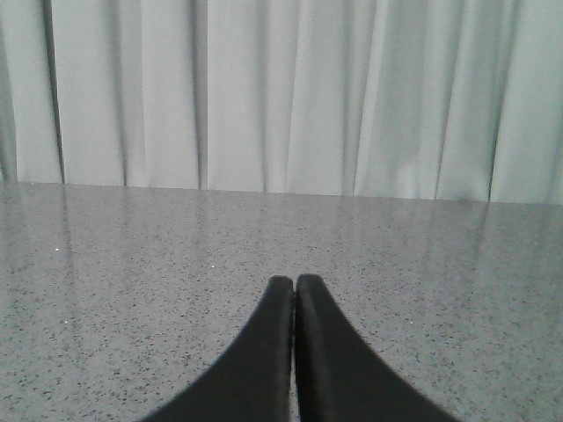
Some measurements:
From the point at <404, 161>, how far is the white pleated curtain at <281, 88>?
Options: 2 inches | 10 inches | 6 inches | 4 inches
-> 10 inches
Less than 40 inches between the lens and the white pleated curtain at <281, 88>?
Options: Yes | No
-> Yes
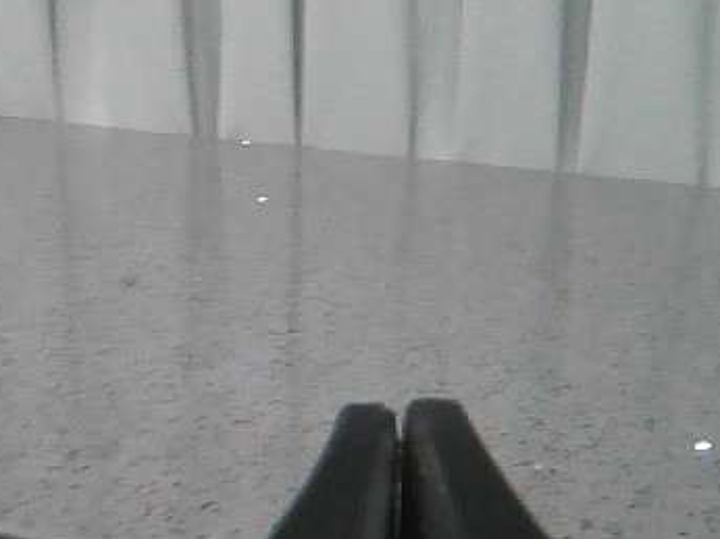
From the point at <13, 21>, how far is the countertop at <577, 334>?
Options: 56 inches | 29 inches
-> 29 inches
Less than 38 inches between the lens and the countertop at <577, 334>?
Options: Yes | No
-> Yes
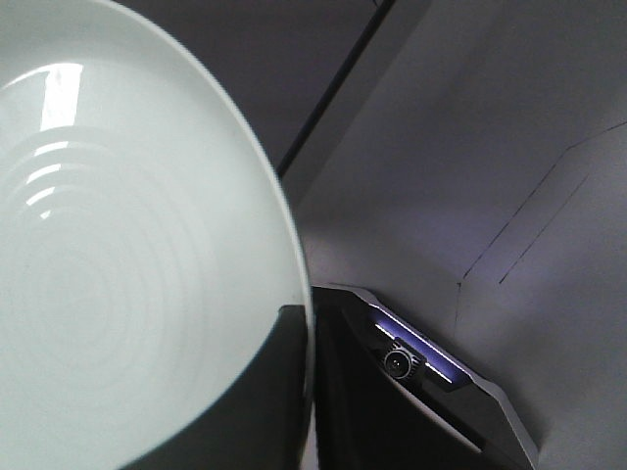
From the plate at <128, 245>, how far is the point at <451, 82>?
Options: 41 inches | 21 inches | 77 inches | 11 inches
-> 41 inches
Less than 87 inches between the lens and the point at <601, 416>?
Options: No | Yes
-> Yes
